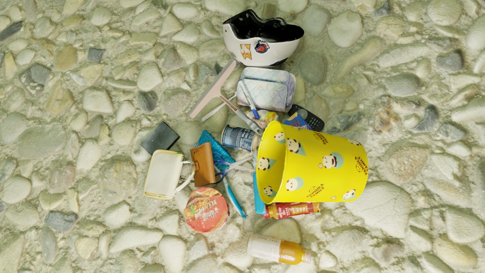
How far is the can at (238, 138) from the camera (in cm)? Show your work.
Edge pixels: (221, 133), (258, 142)
True size across the line of sight ≈ 12.7 cm
Size in pixels = √((258 - 221)² + (142 - 133)²) = 38 px
Focal length ≈ 350 px
Distance from the camera = focal length × true size / size in pixels = 350 × 12.7 / 38 = 117.0 cm
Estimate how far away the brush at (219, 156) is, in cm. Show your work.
Edge pixels: (197, 142), (246, 218)
True size across the line of sight ≈ 30.0 cm
Size in pixels = √((246 - 197)² + (218 - 142)²) = 90 px
Distance from the camera = focal length × true size / size in pixels = 350 × 30.0 / 90 = 116.7 cm
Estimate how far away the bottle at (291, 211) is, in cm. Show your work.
Edge pixels: (266, 210), (320, 210)
True size across the line of sight ≈ 16.8 cm
Size in pixels = 320 - 266 = 54 px
Distance from the camera = focal length × true size / size in pixels = 350 × 16.8 / 54 = 108.9 cm
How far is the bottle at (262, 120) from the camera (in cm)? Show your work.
Edge pixels: (246, 113), (277, 120)
True size across the line of sight ≈ 10.9 cm
Size in pixels = √((277 - 246)² + (120 - 113)²) = 32 px
Distance from the camera = focal length × true size / size in pixels = 350 × 10.9 / 32 = 119.2 cm
